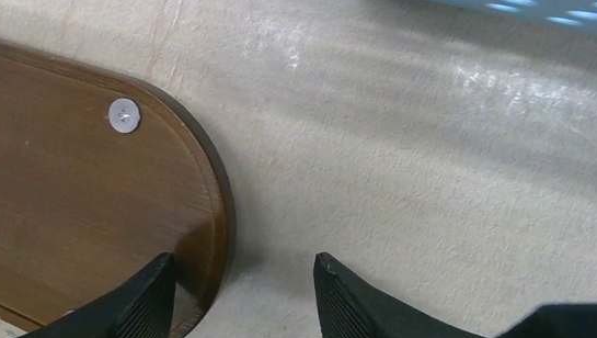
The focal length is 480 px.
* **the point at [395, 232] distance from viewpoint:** 6.5 in.
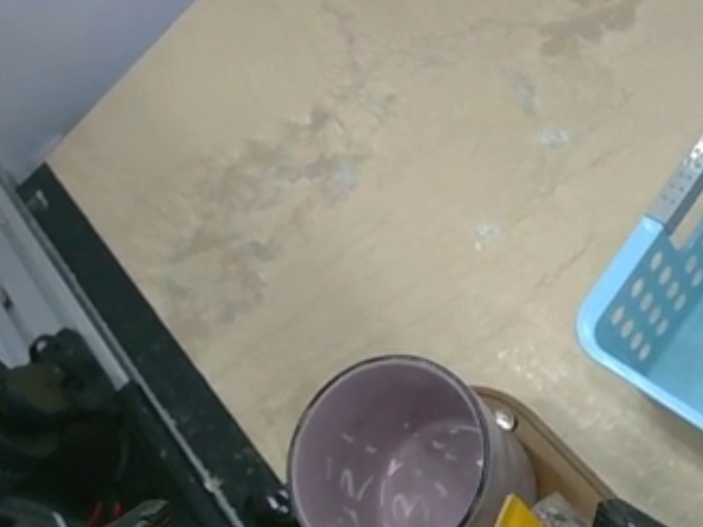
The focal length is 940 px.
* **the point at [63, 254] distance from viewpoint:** 27.3 in.
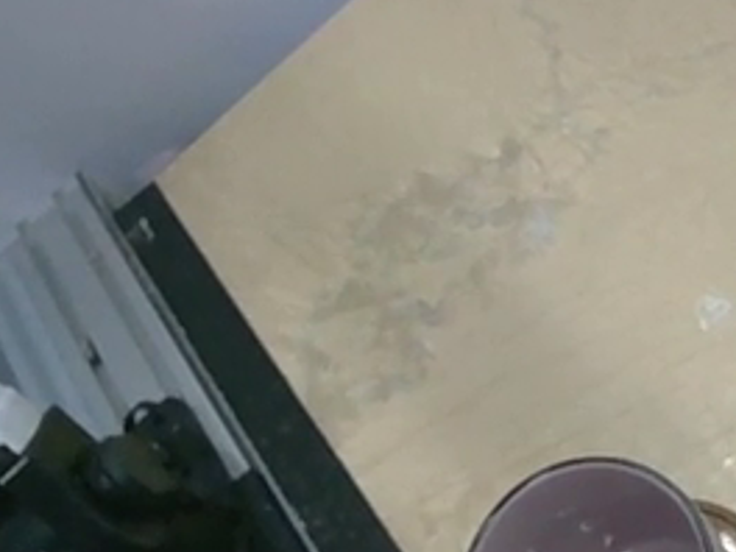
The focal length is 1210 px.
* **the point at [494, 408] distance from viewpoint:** 22.6 in.
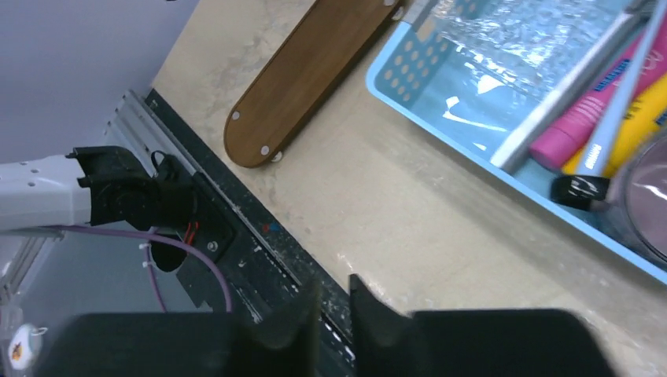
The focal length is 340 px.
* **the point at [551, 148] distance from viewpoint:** 10.5 in.
